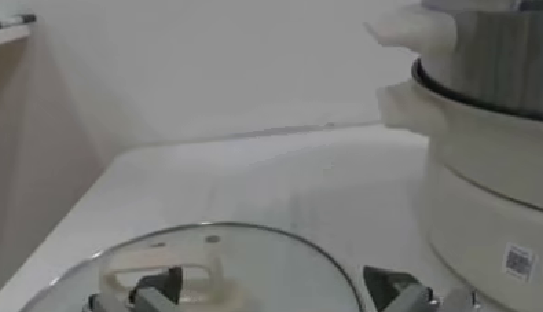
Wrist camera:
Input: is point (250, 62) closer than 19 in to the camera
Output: no
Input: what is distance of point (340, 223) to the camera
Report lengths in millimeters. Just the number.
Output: 447
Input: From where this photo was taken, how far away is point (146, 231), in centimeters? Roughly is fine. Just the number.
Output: 47
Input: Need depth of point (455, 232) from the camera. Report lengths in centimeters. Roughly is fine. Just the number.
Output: 33
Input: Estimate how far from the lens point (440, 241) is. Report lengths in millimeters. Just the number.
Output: 358
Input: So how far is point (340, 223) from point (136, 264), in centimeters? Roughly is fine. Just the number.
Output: 22
